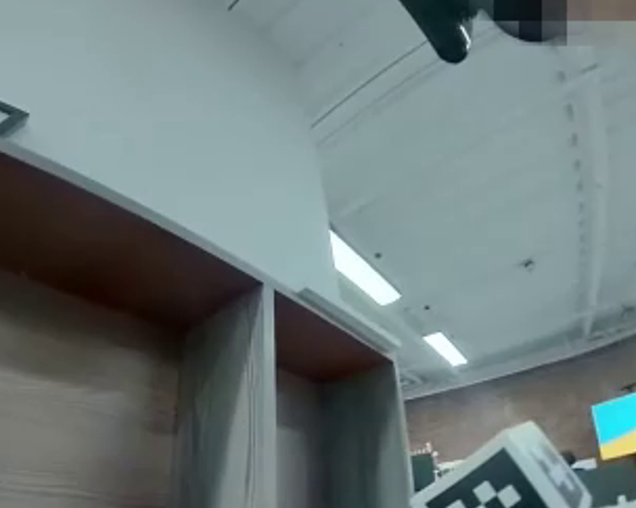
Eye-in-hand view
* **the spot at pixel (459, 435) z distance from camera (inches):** 169.1
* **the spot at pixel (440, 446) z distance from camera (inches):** 170.9
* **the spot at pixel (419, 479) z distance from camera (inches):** 77.0
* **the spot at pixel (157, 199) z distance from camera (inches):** 16.4
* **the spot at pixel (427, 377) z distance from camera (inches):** 192.4
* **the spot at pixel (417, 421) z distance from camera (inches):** 188.5
